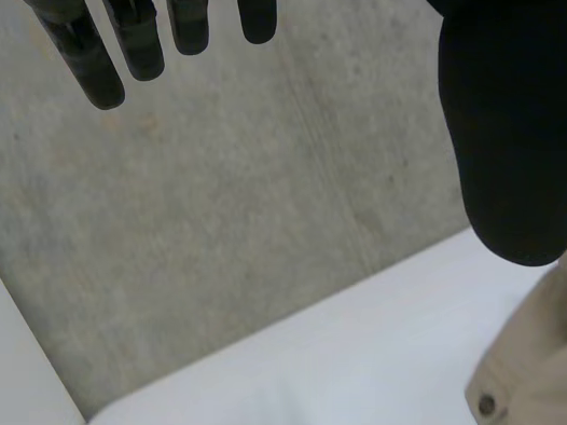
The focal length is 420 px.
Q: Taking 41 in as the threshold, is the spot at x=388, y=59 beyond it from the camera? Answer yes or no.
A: No.
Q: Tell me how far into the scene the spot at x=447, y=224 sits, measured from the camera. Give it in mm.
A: Somewhere near 807 mm.
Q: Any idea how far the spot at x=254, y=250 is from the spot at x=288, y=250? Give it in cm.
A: It's about 6.0 cm.
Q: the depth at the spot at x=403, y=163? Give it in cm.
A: The camera is 77.0 cm from the spot at x=403, y=163.
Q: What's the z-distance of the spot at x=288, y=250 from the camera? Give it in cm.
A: About 75.3 cm from the camera.
